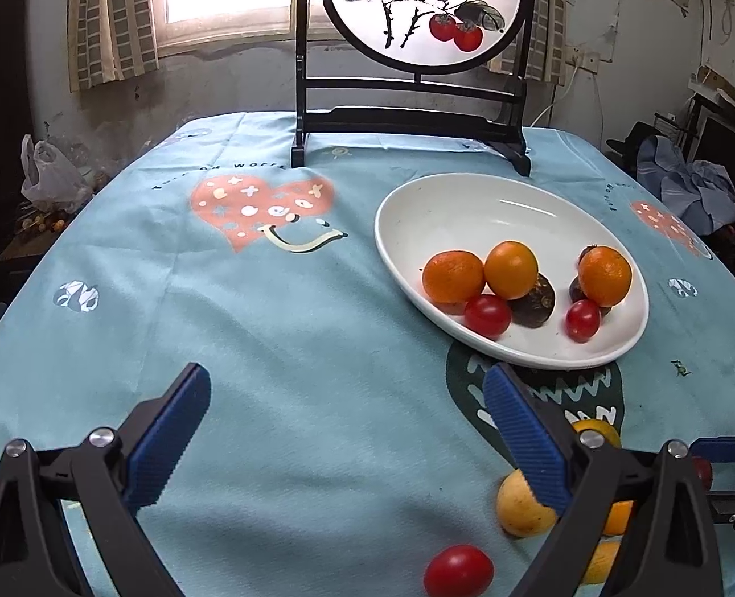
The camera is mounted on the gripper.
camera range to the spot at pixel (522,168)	47.9 centimetres
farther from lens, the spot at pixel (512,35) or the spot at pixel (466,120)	The spot at pixel (466,120)
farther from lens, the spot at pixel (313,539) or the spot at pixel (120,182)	The spot at pixel (120,182)
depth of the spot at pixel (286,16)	81.2 centimetres
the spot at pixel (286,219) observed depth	32.2 centimetres
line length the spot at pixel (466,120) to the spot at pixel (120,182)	51.6 centimetres
